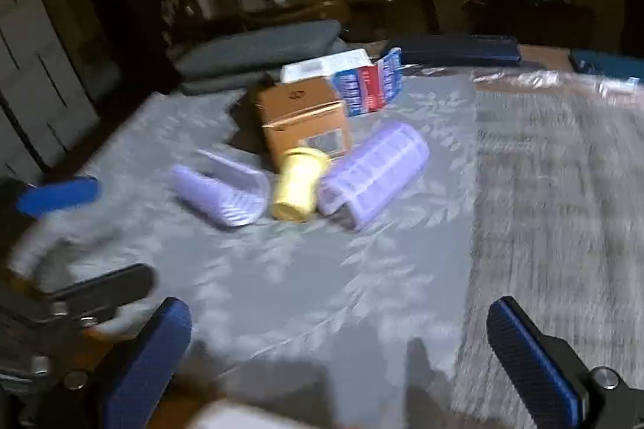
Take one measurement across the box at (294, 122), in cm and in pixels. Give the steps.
Physical size ≈ 6.0 cm
Endpoints: (263, 128), (345, 113)
Size in pixels = √((345 − 263)² + (128 − 113)²) = 83 px
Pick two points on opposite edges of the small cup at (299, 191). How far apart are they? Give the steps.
Physical size ≈ 4.9 cm
Endpoints: (293, 221), (309, 147)
Size in pixels = √((309 − 293)² + (221 − 147)²) = 76 px
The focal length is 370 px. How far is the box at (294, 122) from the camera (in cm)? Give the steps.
Distance = focal length × physical size ÷ size in pixels = 370 × 6.0 ÷ 83 = 26.7 cm
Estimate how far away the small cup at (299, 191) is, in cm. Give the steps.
Distance = focal length × physical size ÷ size in pixels = 370 × 4.9 ÷ 76 = 23.9 cm
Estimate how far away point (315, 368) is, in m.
0.16
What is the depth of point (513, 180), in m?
0.22
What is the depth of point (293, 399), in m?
0.15
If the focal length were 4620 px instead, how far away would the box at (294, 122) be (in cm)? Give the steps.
Distance = focal length × physical size ÷ size in pixels = 4620 × 6.0 ÷ 83 = 334.0 cm
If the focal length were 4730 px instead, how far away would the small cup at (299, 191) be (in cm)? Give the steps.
Distance = focal length × physical size ÷ size in pixels = 4730 × 4.9 ÷ 76 = 305.0 cm
